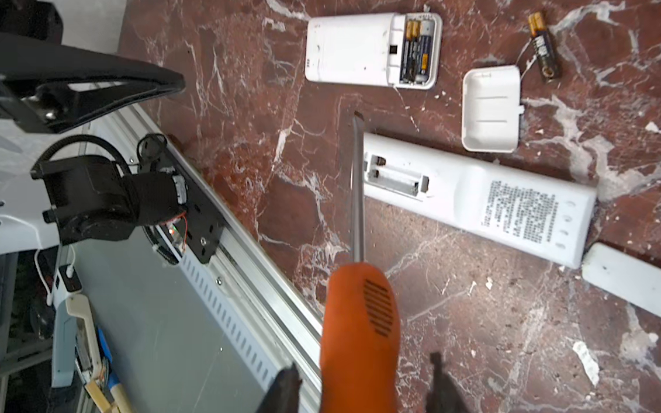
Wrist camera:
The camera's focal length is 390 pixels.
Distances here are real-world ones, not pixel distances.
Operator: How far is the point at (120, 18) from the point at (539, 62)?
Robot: 68cm
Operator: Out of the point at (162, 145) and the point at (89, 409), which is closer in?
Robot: the point at (162, 145)
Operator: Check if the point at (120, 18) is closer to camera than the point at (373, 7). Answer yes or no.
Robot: no
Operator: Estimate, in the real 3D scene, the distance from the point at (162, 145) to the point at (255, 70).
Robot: 20cm
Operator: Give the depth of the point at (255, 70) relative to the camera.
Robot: 43cm
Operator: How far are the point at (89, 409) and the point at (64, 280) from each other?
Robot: 23cm
